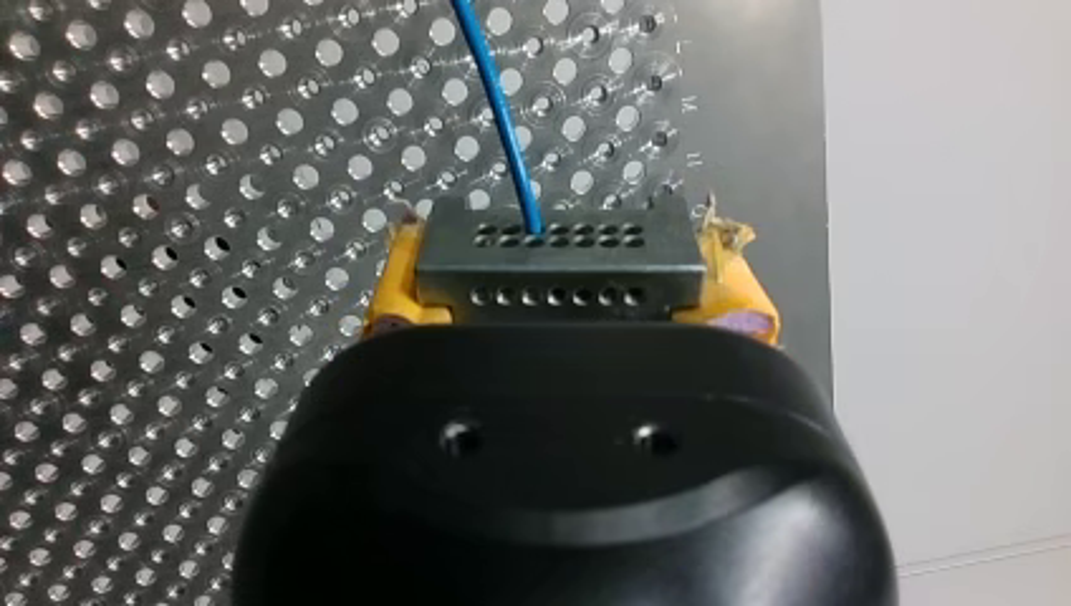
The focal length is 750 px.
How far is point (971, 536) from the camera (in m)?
0.37
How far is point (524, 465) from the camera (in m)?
0.07
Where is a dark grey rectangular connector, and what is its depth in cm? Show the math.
Pixel: (612, 268)
Edge pixels: (417, 261), (700, 258)
Apparent size = √((700 - 417)² + (261 - 258)²) = 283 px
True size ≈ 4.8 cm
Distance = focal length · true size / apparent size = 750 · 4.8 / 283 = 12.7 cm
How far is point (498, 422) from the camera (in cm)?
7.3
